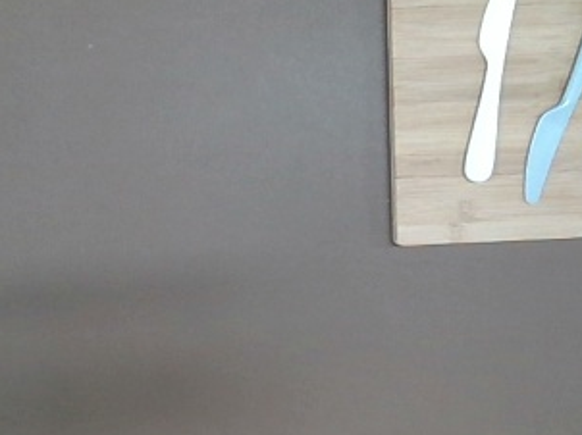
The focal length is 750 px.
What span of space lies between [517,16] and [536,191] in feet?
0.456

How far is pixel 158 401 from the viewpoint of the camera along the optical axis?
24.40 inches

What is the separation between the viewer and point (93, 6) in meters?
0.597

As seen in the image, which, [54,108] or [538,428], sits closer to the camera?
[54,108]

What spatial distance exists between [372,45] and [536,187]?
17.5 cm

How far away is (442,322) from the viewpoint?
0.633 metres

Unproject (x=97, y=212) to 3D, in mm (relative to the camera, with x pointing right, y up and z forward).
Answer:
(-159, 4, 607)

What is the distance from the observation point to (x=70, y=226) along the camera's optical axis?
0.606m

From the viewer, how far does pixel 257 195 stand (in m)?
0.616

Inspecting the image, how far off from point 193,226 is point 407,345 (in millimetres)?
206

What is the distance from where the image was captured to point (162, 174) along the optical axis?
60.9cm

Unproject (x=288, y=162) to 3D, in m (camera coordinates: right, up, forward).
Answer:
(-0.003, 0.044, 0.616)

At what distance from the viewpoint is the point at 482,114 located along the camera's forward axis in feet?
2.003

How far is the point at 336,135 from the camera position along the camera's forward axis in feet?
2.025

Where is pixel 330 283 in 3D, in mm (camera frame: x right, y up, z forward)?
(32, -56, 624)

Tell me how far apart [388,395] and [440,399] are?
0.045 meters

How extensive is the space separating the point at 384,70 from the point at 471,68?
0.222 feet

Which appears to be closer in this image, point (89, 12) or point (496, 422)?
point (89, 12)

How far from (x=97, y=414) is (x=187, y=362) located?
90 millimetres

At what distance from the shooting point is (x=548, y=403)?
644mm
